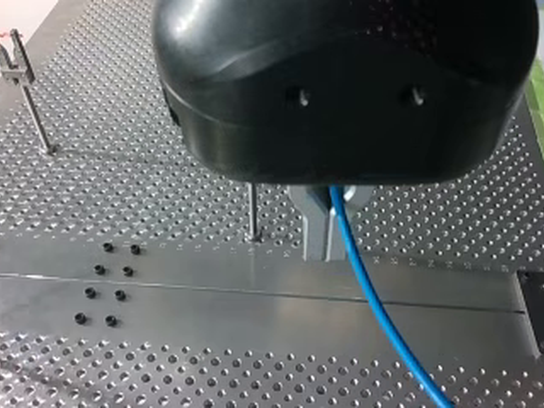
- depth of the spot at pixel (164, 271)
(Unit: m) Digits only.
= 0.558
- Need to know if the spot at pixel (141, 169) is further from the camera than the spot at pixel (31, 305). (Y/N)
= Y
- Is the spot at pixel (175, 310) more remote from the camera than the spot at pixel (444, 189)? (Y/N)
= N
- Say the depth of the spot at pixel (189, 194). (Unit: m) Digits only.
= 0.639
